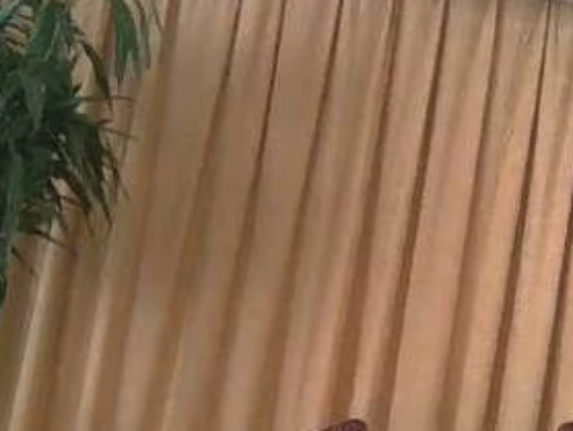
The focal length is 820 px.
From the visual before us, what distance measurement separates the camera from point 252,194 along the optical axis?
2.700 metres

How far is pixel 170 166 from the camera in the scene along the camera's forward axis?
2737 millimetres

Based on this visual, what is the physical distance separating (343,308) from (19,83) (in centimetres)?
112.8

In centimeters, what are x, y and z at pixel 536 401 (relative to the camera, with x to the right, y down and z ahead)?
(78.2, 57.6, 242.4)

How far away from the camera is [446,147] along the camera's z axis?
104.65 inches

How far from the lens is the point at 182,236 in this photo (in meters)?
2.688

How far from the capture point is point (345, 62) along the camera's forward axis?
2756mm

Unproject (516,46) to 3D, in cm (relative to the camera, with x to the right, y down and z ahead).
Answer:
(76.3, -56.1, 271.4)

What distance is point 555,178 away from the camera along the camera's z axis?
258.0 centimetres

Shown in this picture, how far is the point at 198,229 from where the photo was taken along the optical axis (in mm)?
2693

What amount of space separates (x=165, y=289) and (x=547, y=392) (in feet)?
4.115

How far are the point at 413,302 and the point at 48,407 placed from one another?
1.189 metres

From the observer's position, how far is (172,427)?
2585 mm

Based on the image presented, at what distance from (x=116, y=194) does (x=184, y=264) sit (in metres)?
0.299

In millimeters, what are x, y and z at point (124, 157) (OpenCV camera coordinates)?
(-497, -171, 2722)

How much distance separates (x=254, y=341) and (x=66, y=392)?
0.601m

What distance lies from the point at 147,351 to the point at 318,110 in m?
0.948

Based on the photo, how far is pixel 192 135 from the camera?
2752 mm
